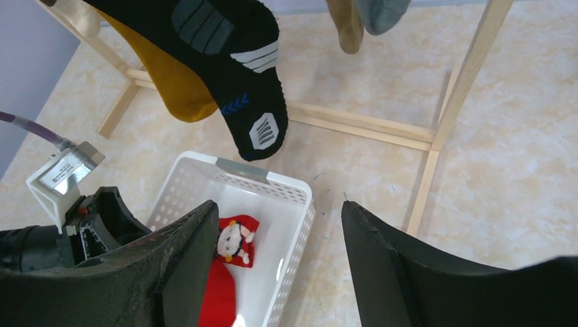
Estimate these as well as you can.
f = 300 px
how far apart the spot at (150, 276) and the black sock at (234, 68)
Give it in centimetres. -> 26.6
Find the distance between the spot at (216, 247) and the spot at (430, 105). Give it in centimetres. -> 38.0
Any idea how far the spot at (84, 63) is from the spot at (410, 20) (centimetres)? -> 74.6
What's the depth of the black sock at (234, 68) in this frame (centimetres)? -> 30.6
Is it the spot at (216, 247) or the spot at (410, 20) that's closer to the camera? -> spot at (216, 247)
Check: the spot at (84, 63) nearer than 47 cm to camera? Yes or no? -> No.
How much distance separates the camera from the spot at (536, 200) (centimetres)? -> 36.2
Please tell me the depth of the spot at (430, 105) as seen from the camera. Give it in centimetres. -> 44.7
